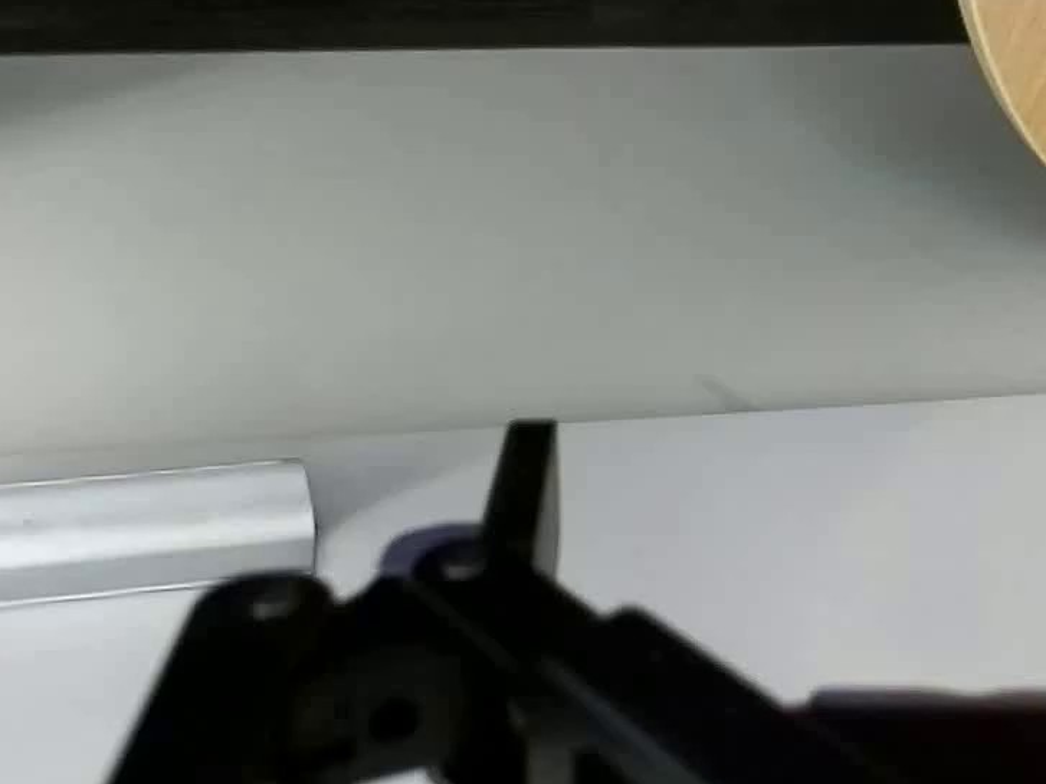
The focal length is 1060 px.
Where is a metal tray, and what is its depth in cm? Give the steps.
Pixel: (16, 534)
Edges: (6, 486), (16, 602)
Size in pixels = √((16 - 6)² + (602 - 486)²) = 116 px
Real size ≈ 6.1 cm
Depth = focal length × real size / size in pixels = 1060 × 6.1 / 116 = 55.7 cm
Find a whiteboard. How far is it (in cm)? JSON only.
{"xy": [836, 557], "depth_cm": 59.4}
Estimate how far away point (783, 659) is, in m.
0.537
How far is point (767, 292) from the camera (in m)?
0.835
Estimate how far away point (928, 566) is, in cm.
59.0
